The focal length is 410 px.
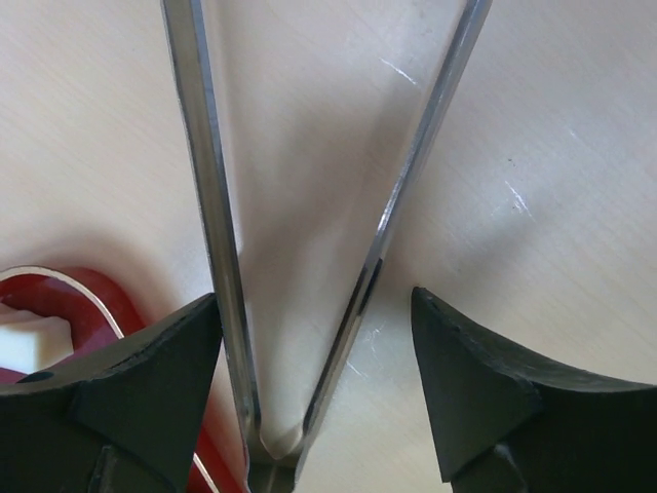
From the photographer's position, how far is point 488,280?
0.142 meters

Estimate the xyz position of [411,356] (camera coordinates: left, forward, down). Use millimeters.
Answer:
(-31, 154, 41)

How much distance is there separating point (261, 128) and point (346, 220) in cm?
4.2

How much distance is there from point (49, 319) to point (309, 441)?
0.116 meters

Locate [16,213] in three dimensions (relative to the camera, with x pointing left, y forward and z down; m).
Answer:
(0.121, 0.155, -0.014)

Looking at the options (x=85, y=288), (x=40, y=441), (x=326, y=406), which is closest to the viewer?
(x=40, y=441)

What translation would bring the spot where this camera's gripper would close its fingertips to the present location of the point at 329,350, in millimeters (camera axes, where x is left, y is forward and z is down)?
(-5, 9, 20)

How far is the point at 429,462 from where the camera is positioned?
0.169 m

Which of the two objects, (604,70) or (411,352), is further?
(411,352)

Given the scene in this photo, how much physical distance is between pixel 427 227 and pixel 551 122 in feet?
0.163

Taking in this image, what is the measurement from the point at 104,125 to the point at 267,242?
71 millimetres

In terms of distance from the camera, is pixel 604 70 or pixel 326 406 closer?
pixel 604 70

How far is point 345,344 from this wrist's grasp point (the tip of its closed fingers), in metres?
0.022

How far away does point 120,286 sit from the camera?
0.158 meters

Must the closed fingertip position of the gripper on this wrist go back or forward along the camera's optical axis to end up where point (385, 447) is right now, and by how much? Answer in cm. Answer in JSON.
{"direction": "forward", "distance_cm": 1.9}

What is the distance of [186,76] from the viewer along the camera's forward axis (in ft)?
0.436

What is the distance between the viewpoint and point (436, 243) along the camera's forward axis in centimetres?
14.0

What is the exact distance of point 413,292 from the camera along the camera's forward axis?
0.145 meters

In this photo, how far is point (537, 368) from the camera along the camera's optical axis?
78mm

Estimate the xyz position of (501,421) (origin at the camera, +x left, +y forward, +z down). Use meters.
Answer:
(-0.031, 0.073, 0.031)

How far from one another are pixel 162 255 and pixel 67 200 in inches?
1.62

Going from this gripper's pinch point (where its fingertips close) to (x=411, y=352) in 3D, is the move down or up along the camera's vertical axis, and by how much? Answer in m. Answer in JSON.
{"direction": "down", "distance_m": 0.020}

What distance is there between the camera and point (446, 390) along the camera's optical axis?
10.8 cm

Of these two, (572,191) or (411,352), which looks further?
(411,352)

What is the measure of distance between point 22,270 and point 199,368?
0.247 feet

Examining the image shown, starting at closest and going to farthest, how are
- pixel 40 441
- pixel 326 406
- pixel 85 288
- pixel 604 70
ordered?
1. pixel 40 441
2. pixel 604 70
3. pixel 85 288
4. pixel 326 406

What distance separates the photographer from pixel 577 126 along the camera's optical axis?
0.407ft
